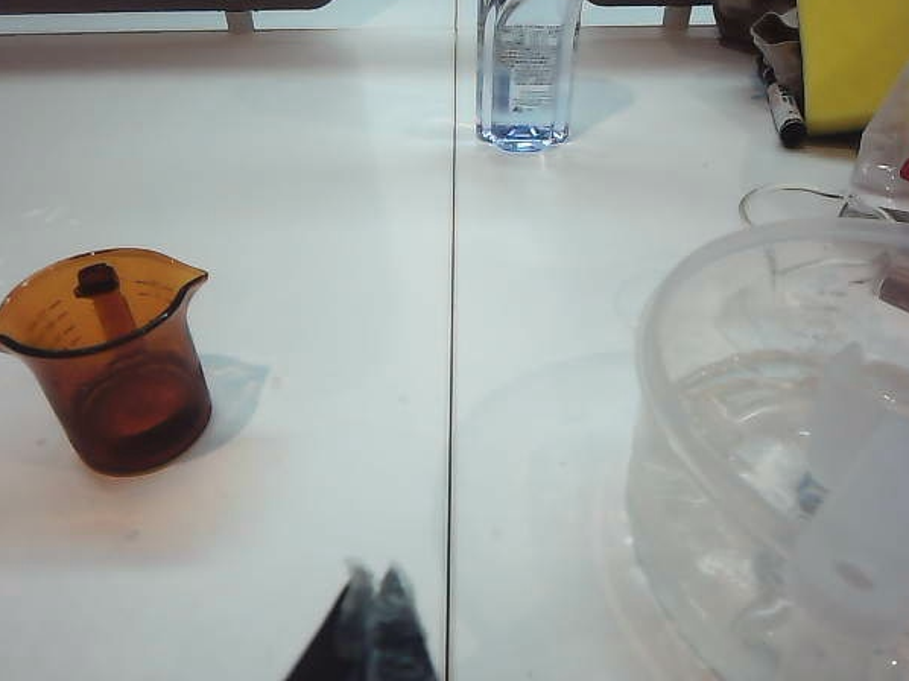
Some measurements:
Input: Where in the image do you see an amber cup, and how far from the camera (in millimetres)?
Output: (x=108, y=364), 215 mm
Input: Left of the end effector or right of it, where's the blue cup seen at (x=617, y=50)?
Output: I can't answer that: there isn't a blue cup in the photo.
